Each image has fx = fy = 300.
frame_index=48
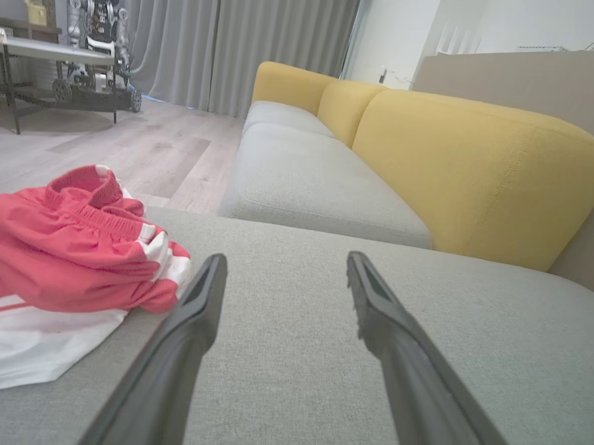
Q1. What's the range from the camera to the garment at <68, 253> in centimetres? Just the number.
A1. 22.7

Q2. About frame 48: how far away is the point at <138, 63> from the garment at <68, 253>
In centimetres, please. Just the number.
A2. 407.3

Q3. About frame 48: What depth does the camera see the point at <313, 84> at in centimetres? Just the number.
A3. 284.0

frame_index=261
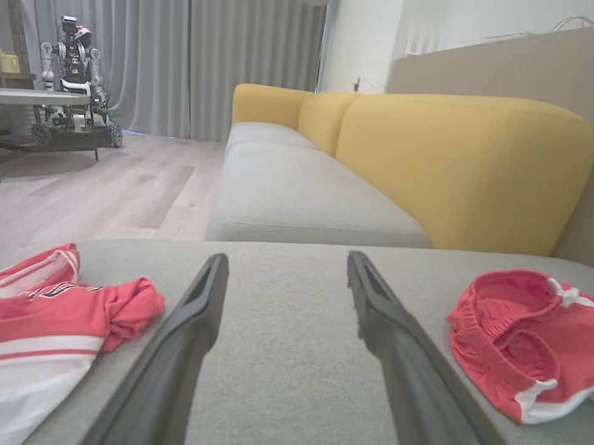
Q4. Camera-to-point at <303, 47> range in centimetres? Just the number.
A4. 359.1

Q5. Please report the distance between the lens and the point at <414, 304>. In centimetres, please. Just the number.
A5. 38.7

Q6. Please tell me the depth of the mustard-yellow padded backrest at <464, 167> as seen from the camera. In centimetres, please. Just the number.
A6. 76.0

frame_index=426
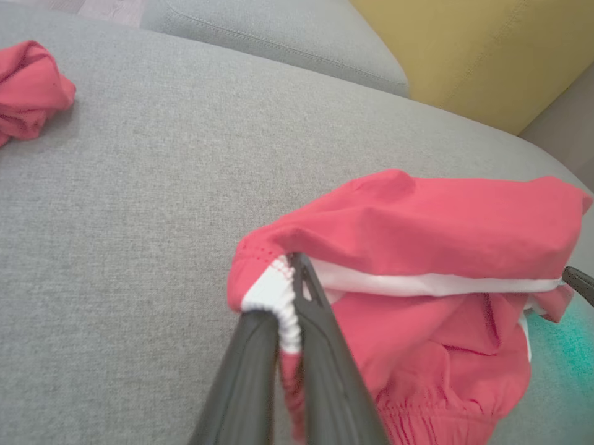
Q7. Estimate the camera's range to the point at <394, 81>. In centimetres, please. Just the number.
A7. 68.6

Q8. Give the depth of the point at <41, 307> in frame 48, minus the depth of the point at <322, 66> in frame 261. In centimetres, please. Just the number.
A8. -333.3

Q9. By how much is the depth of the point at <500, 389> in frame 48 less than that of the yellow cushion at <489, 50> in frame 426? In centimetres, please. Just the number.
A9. 30.4

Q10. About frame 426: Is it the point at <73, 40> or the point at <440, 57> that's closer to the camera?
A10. point at <73, 40>

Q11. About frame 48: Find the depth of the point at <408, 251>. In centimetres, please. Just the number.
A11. 57.4

